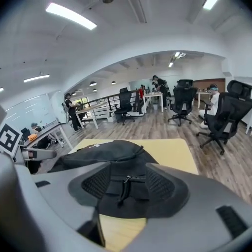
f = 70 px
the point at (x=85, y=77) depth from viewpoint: 2.84 meters
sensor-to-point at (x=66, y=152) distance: 1.68 meters
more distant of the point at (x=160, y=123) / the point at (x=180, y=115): the point at (x=160, y=123)
